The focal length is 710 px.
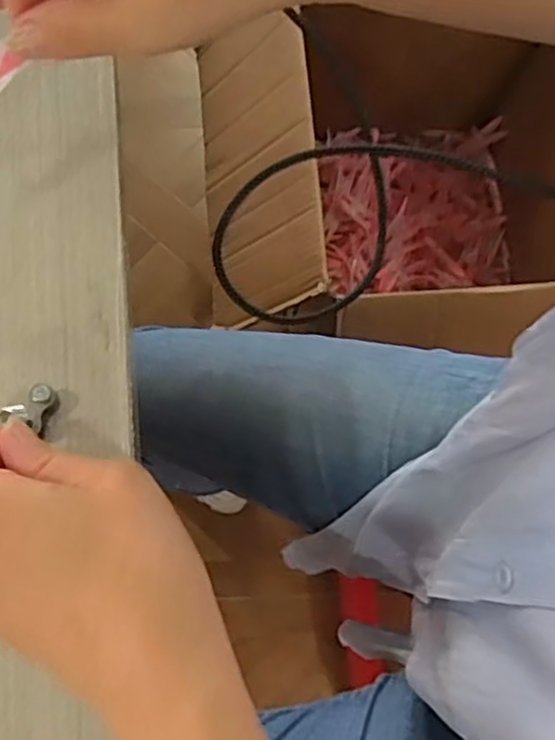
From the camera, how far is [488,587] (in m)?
0.319

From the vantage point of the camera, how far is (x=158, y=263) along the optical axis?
1095mm

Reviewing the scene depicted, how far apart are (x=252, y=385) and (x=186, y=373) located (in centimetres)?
5.4

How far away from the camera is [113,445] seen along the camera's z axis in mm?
290

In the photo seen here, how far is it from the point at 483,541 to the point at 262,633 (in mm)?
695

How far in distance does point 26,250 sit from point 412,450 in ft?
0.953

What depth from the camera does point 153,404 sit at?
0.547 metres

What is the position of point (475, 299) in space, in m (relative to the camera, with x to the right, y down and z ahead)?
(0.182, -0.065, 0.725)

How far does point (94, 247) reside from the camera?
311mm

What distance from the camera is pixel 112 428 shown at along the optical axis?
29.3 centimetres

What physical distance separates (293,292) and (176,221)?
437 mm

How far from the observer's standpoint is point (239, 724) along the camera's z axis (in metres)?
0.196

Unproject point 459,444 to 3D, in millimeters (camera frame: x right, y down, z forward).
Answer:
(91, 40, 392)

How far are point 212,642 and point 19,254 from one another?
0.630 ft

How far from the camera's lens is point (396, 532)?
46.9 cm

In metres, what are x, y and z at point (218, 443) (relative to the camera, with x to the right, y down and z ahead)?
(-0.050, 0.057, 0.543)

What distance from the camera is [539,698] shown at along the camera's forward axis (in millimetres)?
260
